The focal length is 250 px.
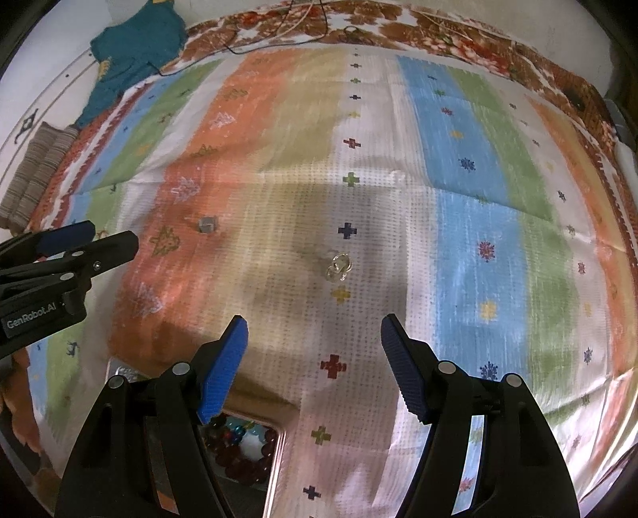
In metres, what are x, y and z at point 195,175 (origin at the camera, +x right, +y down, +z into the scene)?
(-0.148, -0.103, 0.258)

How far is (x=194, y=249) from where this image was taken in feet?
0.734

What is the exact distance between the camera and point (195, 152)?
27.6cm

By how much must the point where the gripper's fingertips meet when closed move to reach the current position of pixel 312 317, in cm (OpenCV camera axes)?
(-0.6, 1.0, 6.5)

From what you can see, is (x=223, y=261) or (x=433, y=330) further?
(x=223, y=261)

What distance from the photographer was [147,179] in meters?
0.262

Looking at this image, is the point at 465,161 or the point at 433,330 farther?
the point at 465,161

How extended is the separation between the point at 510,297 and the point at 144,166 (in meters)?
0.489

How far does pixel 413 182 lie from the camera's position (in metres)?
0.225

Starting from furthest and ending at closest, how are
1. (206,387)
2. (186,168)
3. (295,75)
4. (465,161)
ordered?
(295,75), (186,168), (465,161), (206,387)

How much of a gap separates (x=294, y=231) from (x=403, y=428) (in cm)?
19.3

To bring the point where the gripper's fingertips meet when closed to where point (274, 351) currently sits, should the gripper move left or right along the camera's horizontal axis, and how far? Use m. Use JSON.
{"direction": "left", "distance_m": 0.037}

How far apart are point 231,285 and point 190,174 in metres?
0.158

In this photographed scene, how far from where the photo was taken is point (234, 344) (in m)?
0.099

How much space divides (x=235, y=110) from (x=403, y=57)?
0.365m

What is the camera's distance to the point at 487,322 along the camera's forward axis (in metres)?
0.178

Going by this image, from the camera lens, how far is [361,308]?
192mm

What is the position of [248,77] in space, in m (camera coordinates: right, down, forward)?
(-0.126, -0.332, 0.339)

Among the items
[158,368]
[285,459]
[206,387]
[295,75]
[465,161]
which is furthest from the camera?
[295,75]

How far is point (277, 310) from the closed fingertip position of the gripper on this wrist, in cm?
7.7

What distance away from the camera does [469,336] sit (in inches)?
6.90

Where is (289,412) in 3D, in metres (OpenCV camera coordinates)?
(-0.022, 0.118, 0.164)

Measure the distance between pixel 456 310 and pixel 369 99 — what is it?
0.296 metres

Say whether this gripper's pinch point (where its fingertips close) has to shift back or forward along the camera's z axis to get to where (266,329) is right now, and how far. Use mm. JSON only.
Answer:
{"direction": "forward", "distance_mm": 64}

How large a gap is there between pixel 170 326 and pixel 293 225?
0.500 feet

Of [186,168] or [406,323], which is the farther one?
[186,168]

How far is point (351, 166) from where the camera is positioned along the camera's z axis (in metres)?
0.240
